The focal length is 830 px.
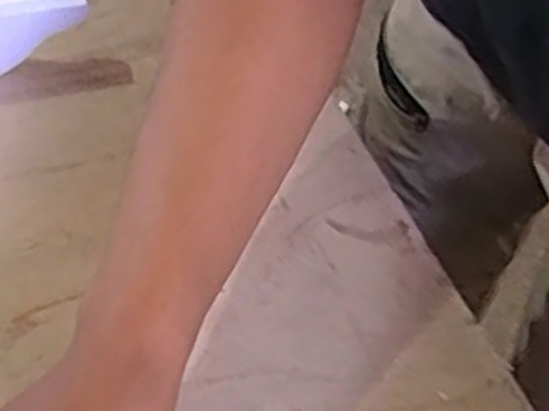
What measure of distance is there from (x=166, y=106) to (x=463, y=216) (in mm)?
377

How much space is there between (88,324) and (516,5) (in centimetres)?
33.0

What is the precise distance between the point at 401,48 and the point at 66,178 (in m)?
0.27

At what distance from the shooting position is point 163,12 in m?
0.59

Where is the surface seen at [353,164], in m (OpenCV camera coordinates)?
(0.046, -0.025, 0.527)

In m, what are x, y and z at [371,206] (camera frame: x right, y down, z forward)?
(0.055, 0.000, 0.513)

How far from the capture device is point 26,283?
1.489ft

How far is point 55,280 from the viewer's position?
45.7 centimetres

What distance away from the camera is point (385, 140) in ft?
2.23

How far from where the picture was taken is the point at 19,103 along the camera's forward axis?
0.53 metres

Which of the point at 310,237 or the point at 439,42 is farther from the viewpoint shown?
the point at 439,42

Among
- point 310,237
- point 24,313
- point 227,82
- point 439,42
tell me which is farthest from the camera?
point 439,42

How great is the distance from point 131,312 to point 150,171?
0.07 metres

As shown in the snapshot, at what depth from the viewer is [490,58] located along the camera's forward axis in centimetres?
57.0

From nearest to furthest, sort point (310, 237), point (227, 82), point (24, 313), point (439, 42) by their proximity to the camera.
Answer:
point (227, 82), point (24, 313), point (310, 237), point (439, 42)

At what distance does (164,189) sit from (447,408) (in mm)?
186

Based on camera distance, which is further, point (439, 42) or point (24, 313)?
point (439, 42)

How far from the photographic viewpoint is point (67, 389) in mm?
329

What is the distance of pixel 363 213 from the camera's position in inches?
20.09

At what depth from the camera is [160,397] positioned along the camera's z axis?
34.0 cm

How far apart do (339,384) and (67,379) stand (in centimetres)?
15.8

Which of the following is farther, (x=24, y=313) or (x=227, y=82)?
(x=24, y=313)

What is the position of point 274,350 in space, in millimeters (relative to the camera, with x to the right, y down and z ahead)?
(-2, 76, 446)
